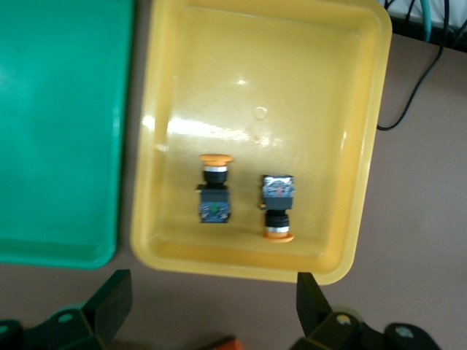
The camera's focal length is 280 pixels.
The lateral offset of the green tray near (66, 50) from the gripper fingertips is 0.185 m to the left.
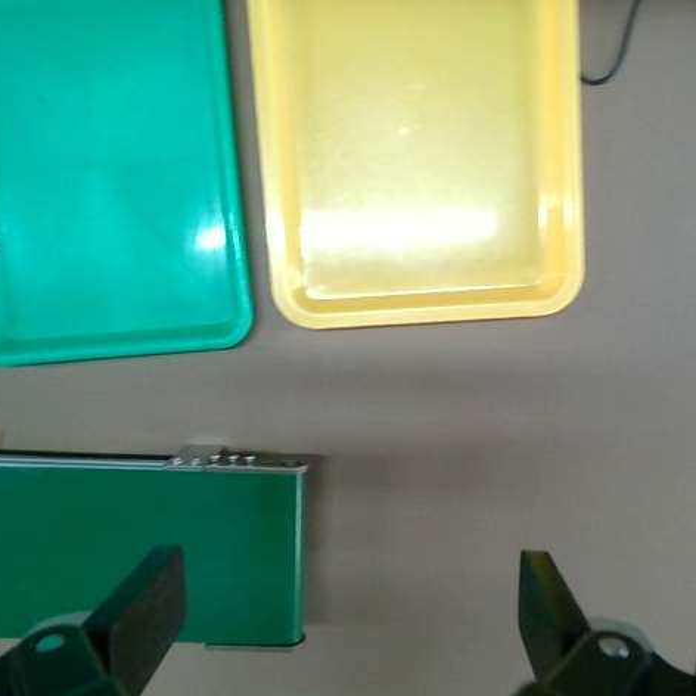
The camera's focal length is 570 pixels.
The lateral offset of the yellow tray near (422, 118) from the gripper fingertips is 0.038 m to the right.
